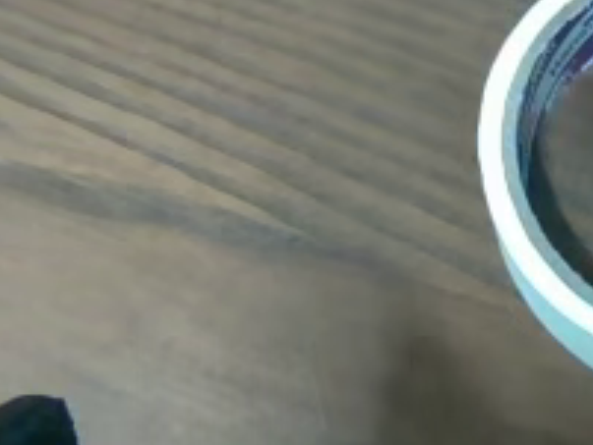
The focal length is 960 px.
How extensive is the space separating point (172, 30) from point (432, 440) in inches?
4.50

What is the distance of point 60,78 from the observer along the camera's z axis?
0.237 m

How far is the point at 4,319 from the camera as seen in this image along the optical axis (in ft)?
0.708

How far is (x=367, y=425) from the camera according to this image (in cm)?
18.5

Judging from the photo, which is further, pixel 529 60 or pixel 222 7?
pixel 222 7

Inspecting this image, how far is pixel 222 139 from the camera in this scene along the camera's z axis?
218 mm

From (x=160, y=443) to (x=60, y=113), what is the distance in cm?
8.1

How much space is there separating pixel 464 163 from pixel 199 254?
0.190 ft

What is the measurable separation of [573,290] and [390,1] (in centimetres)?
9.1

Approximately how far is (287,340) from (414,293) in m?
0.026

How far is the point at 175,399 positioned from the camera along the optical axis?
19.8cm

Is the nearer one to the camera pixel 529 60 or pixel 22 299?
pixel 529 60

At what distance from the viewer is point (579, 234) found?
0.186 m

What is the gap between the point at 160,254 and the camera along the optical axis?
0.211 metres

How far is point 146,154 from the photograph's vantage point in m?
0.222

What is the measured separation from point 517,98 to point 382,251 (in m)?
0.043

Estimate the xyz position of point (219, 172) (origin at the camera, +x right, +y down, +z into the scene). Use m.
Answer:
(-0.016, -0.011, 0.215)

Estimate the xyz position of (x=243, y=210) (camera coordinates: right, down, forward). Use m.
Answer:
(-0.010, -0.003, 0.210)

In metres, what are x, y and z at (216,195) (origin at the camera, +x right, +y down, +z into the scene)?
(-0.016, -0.006, 0.213)

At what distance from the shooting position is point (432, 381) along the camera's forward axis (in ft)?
0.604
